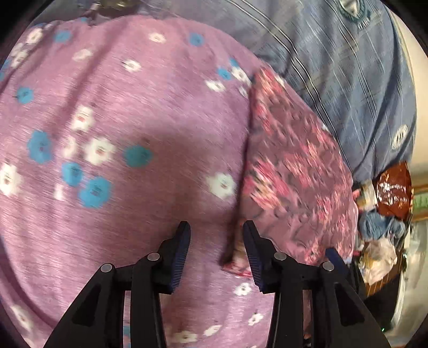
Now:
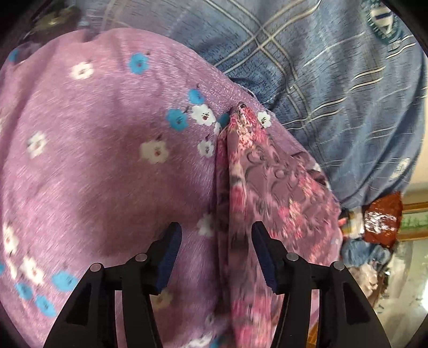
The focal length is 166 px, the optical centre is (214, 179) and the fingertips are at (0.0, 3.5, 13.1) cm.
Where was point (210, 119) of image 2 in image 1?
[244, 76]
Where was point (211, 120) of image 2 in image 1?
[244, 77]
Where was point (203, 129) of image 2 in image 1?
[240, 83]
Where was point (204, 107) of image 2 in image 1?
[239, 69]
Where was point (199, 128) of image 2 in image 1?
[238, 82]
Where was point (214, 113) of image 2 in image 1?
[246, 73]
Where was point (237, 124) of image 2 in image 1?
[261, 80]
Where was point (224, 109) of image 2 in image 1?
[252, 72]
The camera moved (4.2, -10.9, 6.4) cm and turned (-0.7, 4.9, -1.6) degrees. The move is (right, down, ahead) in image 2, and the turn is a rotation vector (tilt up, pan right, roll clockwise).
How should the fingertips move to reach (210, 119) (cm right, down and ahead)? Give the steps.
Same point in image 1: (244, 76)
Lens distortion: too large to triangulate
Depth ≈ 14.5 cm
Right of the camera ≈ -0.3 cm
Down from the camera ≈ -5.5 cm
From the fingertips = (right, down, depth) − fingertips = (-0.3, -5.5, 14.5) − (0.0, 3.5, 13.1) = (-0.3, -9.0, 1.4) cm
If I closed now, would that point be between the fingertips? no
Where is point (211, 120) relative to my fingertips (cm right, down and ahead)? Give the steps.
Same point in image 1: (244, 77)
Lens distortion: too large to triangulate
Depth ≈ 14.5 cm
Right of the camera ≈ -0.3 cm
Down from the camera ≈ -5.4 cm
From the fingertips = (right, down, depth) − fingertips = (-0.3, -5.4, 14.5) − (0.0, 3.5, 13.1) = (-0.3, -8.9, 1.4) cm
If I closed now, would that point be between the fingertips? no
